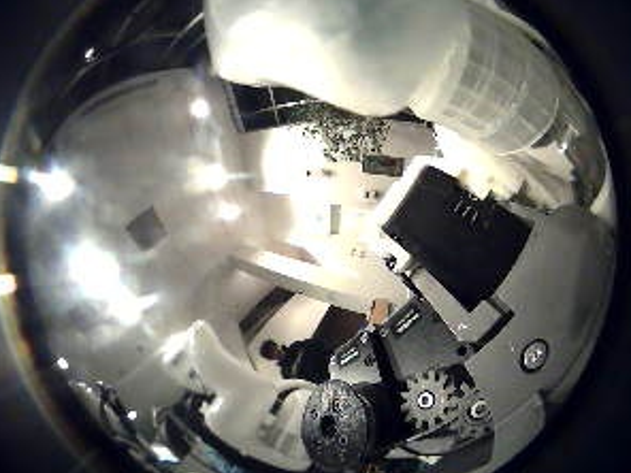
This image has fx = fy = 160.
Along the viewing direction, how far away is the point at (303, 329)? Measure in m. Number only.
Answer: 4.06
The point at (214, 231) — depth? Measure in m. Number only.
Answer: 3.30
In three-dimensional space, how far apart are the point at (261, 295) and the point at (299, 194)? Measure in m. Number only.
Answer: 3.40
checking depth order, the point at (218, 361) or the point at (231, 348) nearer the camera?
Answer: point at (218, 361)
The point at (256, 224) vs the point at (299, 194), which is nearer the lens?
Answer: point at (299, 194)
